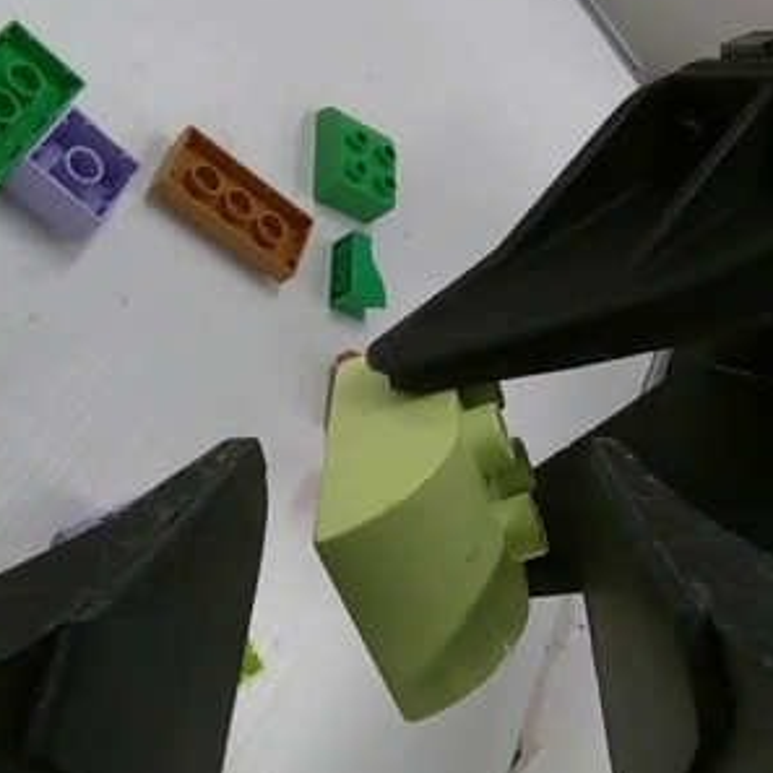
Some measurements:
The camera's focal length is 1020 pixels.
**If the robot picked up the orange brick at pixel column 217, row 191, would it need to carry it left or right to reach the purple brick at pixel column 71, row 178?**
Left

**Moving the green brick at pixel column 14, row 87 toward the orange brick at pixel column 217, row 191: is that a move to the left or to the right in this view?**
Right

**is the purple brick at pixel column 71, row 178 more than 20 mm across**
Yep

